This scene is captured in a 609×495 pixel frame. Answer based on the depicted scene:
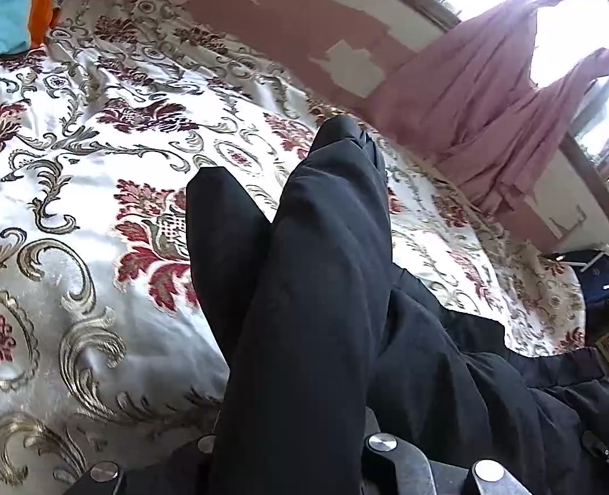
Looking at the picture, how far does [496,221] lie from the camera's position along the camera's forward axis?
47.85 inches

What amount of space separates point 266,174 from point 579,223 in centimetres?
144.2

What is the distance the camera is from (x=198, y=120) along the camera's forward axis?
0.499m

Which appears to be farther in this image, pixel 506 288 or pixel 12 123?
pixel 506 288

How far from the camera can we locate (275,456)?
0.220 feet

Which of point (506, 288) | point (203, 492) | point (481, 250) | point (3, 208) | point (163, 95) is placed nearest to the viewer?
point (203, 492)

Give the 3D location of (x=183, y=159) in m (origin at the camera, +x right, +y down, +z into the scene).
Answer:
(-0.143, -0.108, 0.398)

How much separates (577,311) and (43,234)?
1419 mm

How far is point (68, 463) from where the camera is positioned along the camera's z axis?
16.4 cm

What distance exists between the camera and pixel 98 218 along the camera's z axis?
0.860ft

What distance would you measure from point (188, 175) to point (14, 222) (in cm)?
20.3

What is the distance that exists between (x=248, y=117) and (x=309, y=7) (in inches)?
30.53

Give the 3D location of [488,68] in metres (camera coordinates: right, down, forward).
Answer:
(0.613, -0.618, 0.957)

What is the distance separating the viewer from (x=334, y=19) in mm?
1040

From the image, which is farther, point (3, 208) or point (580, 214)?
point (580, 214)

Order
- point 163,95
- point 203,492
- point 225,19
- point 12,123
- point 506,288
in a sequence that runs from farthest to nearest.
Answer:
point 225,19 → point 506,288 → point 163,95 → point 12,123 → point 203,492

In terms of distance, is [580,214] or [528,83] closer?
[528,83]

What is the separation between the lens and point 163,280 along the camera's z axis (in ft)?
0.915

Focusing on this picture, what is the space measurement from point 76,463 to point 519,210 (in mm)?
1515

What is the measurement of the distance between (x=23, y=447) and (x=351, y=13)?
4.368 ft

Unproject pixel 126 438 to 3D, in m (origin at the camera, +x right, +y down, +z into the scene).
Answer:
(-0.122, 0.127, 0.192)

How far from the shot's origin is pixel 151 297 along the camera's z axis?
26.1cm

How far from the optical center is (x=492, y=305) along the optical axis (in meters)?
0.614
